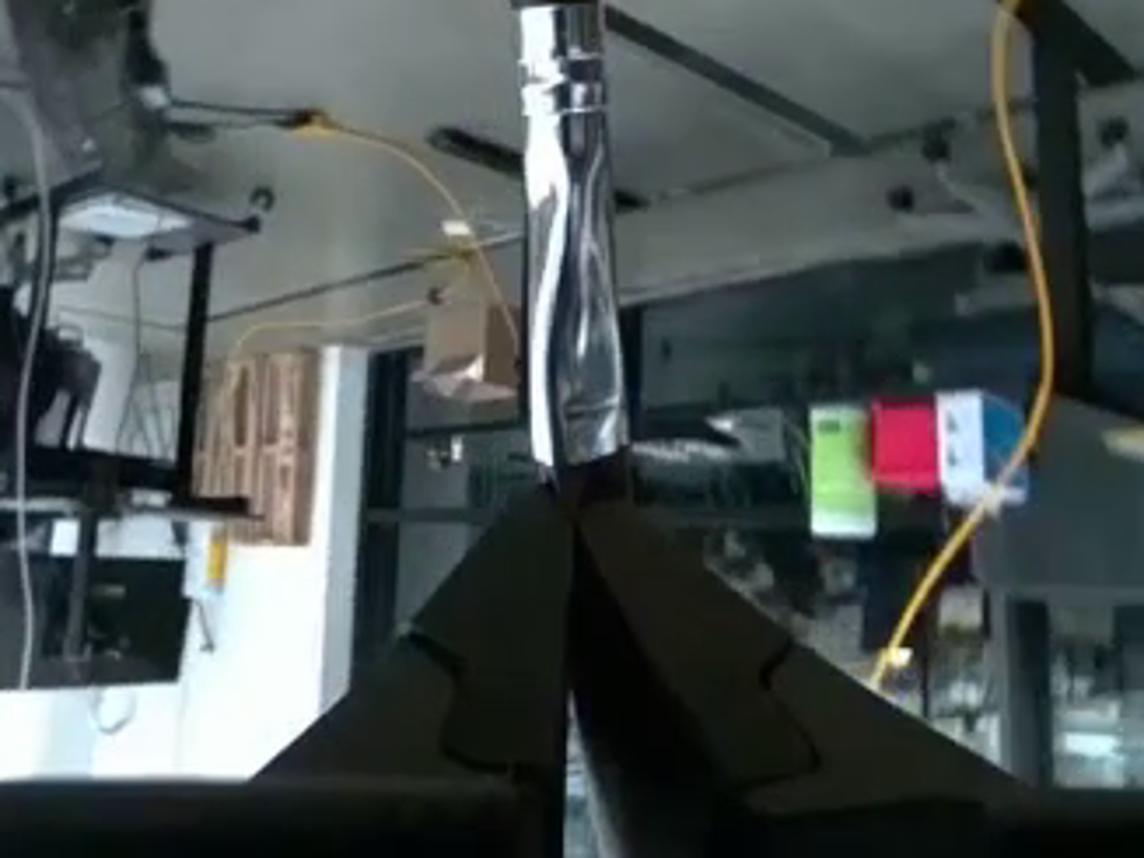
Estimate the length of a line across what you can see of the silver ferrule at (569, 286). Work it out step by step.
Real span ≈ 4.0 cm
Edge pixels: (553, 10), (580, 464)
Span in pixels = √((580 − 553)² + (464 − 10)²) = 455 px
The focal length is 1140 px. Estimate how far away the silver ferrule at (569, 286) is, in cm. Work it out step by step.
Distance = focal length × real span ÷ span in pixels = 1140 × 4.0 ÷ 455 = 10.0 cm
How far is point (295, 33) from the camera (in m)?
2.274
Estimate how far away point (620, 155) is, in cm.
286.2
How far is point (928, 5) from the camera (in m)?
2.069
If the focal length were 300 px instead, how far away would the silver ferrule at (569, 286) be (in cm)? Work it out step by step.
Distance = focal length × real span ÷ span in pixels = 300 × 4.0 ÷ 455 = 2.6 cm
